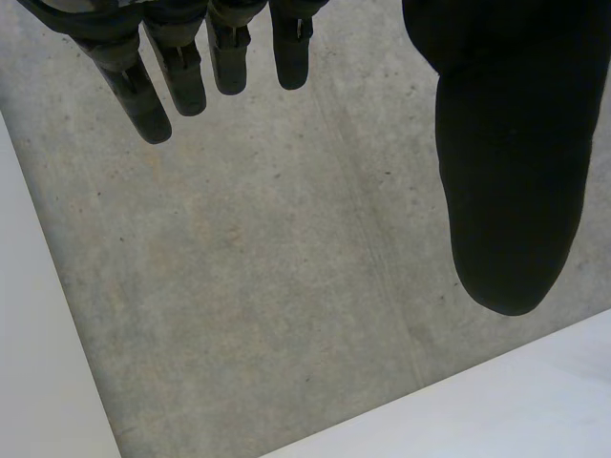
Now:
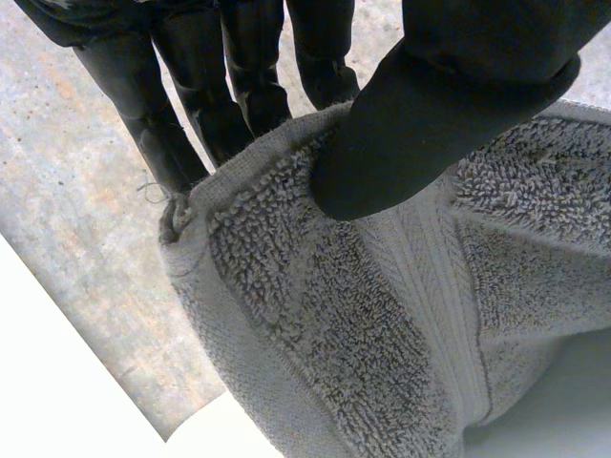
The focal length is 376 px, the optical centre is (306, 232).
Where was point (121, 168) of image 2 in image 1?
[178, 238]
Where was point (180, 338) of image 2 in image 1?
[186, 410]
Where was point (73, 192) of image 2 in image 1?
[130, 250]
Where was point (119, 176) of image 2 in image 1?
[174, 244]
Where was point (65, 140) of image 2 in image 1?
[137, 203]
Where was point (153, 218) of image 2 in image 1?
[193, 289]
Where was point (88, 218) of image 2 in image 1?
[135, 276]
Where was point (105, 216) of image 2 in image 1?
[151, 278]
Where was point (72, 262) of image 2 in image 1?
[109, 313]
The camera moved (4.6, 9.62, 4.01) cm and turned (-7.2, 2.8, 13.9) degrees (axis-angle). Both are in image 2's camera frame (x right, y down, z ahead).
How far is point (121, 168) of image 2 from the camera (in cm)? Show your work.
In image 1: (178, 238)
Lens distortion: small
Without the rotation = (178, 238) rotated by (7.2, -2.8, -13.9) degrees = (157, 224)
Disparity in y = 224 - 168 = 56 px
Pixels from centre = 224 - 232 = -8 px
Depth = (focal length * move down - pixels from centre * move ahead) / disparity = (376 * 9.62 - (-8) * 4.01) / 56 = (3617.12 - (-32.08)) / 56 = 3649.2 / 56 = 65.2 cm
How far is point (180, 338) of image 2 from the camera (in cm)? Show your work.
In image 1: (186, 410)
Lens distortion: small
Without the rotation = (186, 410) rotated by (7.2, -2.8, -13.9) degrees = (212, 382)
Disparity in y = 382 - 338 = 44 px
Pixels from centre = 382 - 232 = 150 px
Depth = (focal length * move down - pixels from centre * move ahead) / disparity = (376 * 9.62 - 150 * 4.01) / 44 = (3617.12 - 601.5) / 44 = 3015.62 / 44 = 68.5 cm
